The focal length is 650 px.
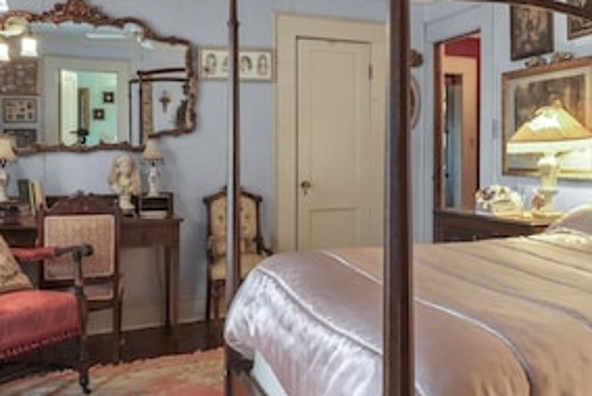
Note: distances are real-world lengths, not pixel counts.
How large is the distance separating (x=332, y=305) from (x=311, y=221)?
3.37 metres

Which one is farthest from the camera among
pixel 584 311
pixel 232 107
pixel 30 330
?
pixel 30 330

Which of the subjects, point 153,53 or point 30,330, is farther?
point 153,53

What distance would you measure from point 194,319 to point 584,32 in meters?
3.28

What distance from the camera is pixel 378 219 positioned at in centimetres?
527

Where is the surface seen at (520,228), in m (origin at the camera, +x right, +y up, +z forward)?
(1.21, -0.16, 3.35)

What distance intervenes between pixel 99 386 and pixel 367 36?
10.5 ft

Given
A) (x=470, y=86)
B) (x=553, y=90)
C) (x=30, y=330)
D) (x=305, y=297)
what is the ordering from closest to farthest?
(x=305, y=297)
(x=30, y=330)
(x=553, y=90)
(x=470, y=86)

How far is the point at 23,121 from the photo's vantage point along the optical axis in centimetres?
452

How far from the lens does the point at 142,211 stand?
15.0ft

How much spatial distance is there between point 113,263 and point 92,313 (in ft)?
2.46

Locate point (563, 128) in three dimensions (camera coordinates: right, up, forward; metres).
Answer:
(1.50, 0.39, 3.44)

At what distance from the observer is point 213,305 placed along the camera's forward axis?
4787mm

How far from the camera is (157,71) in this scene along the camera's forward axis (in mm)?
4723

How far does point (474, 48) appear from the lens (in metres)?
6.28

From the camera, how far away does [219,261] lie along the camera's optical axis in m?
4.73

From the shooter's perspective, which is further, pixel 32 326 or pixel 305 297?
pixel 32 326

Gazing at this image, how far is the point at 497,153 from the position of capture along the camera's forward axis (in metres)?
4.37

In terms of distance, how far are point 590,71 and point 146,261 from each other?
3209 millimetres

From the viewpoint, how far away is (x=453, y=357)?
50.1 inches

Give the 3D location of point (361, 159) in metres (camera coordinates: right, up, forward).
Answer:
(0.54, 0.31, 5.18)

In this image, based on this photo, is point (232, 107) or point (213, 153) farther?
point (213, 153)

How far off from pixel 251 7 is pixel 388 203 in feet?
13.2
